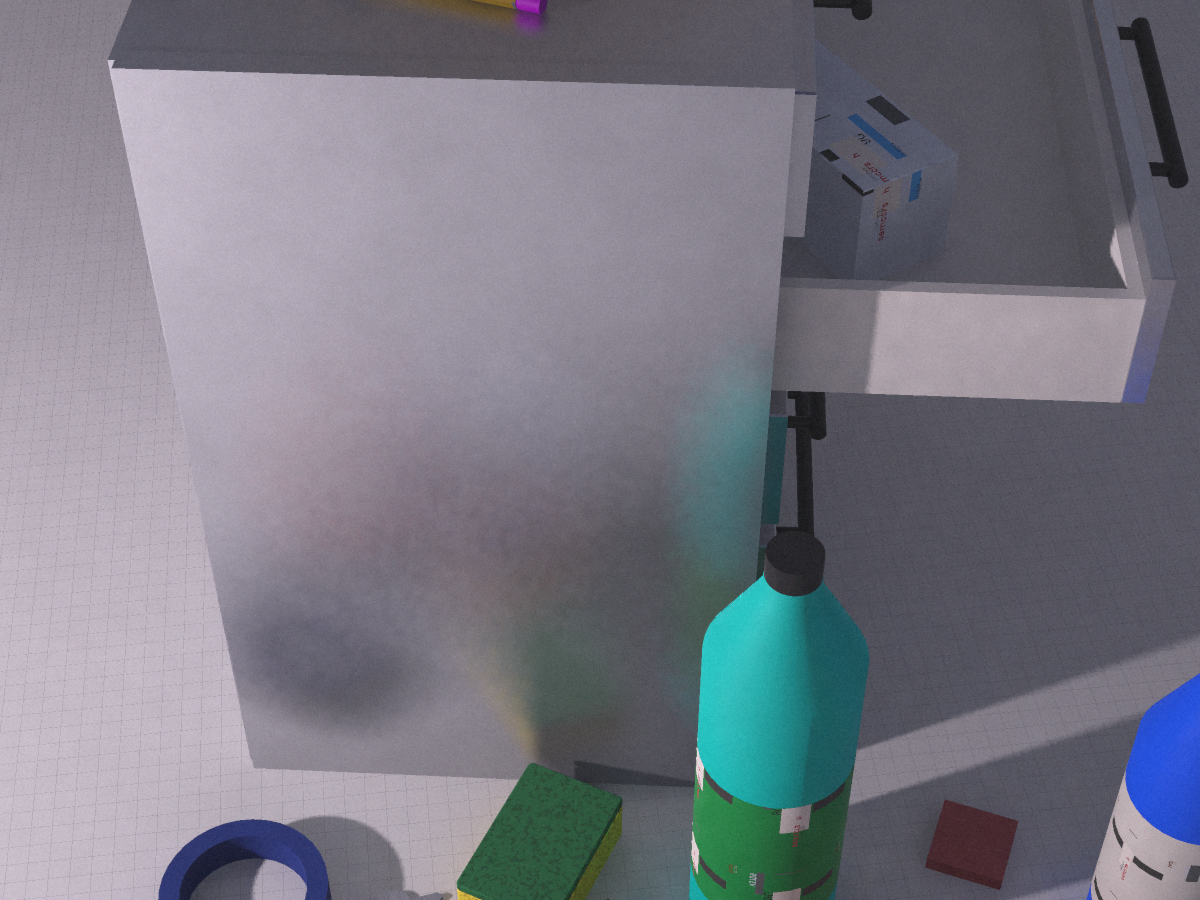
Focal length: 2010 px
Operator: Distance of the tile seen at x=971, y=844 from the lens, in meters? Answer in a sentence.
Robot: I'd estimate 1.24 metres.
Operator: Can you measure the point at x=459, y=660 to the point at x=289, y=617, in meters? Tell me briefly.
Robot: Around 0.10 metres, point to point.
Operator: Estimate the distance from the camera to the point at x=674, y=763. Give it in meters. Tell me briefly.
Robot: 1.26 metres or so.
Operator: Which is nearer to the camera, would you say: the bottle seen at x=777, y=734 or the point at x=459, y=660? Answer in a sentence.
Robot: The bottle seen at x=777, y=734 is closer.
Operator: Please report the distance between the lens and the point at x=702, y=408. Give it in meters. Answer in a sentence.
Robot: Its depth is about 1.05 metres.
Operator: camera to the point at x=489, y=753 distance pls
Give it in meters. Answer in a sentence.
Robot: It's 1.27 metres away.
